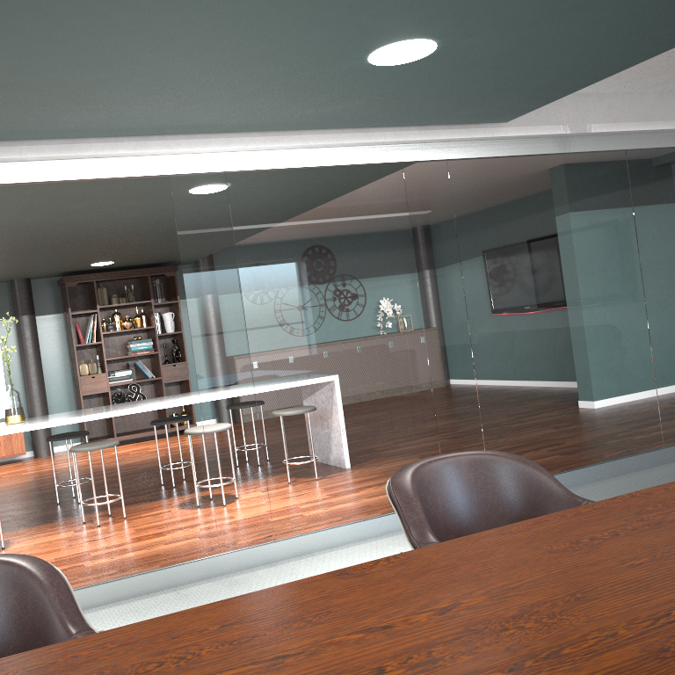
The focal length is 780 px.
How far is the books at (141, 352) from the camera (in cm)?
919.5
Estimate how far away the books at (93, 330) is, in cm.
899.1
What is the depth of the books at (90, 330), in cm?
898.0
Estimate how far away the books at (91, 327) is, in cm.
898.4
